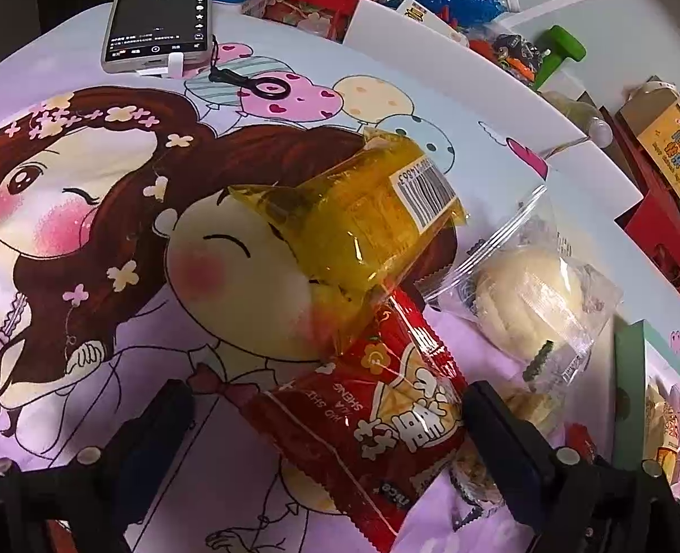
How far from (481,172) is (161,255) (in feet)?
0.687

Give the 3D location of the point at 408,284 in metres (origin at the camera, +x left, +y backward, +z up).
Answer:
(-0.032, -0.158, -0.004)

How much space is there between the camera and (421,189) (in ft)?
0.425

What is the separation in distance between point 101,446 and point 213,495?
0.044 metres

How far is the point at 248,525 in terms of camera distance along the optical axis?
0.094 metres

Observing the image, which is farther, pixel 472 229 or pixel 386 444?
pixel 472 229

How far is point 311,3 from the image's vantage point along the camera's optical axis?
0.346 metres

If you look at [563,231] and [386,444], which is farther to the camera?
[563,231]

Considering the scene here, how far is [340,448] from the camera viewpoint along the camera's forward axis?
0.307 ft

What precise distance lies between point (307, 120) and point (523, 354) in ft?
0.567

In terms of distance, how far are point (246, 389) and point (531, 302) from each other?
0.124 metres

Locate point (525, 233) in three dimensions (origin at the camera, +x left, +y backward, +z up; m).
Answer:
(-0.090, -0.150, 0.021)

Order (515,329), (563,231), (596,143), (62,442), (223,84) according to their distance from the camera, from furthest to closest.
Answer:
(596,143), (563,231), (223,84), (515,329), (62,442)

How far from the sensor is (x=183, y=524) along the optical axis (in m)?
0.087

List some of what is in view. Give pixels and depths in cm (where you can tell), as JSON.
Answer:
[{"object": "clear-wrapped white bun", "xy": [529, 296]}, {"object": "yellow packet", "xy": [361, 223], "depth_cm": 11.2}, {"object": "red peanut snack packet", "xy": [372, 419], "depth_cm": 9.8}, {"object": "phone", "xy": [158, 9]}]

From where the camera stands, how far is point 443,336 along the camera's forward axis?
0.153 meters

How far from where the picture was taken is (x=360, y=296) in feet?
0.390

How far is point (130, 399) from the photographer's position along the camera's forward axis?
3.90 inches
